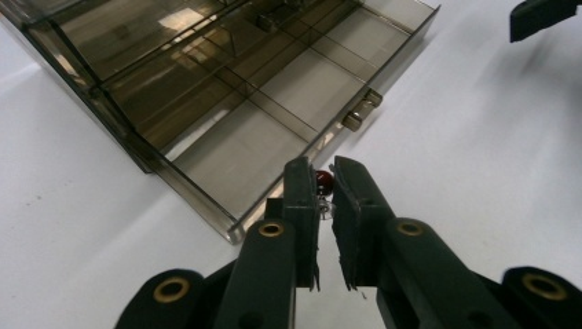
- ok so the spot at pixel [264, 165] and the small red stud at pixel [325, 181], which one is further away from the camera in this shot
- the spot at pixel [264, 165]
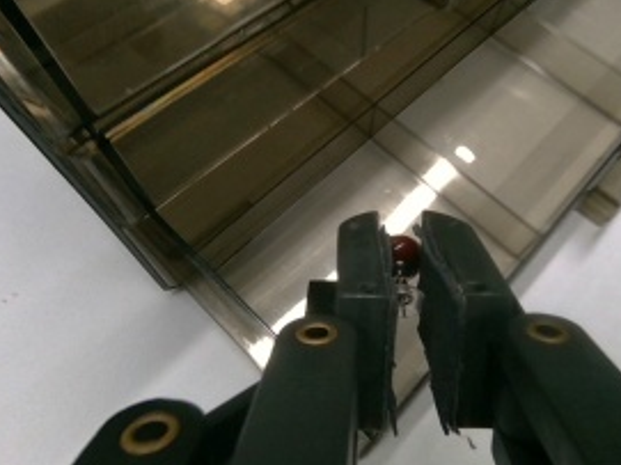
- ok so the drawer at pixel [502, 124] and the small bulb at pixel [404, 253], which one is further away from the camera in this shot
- the drawer
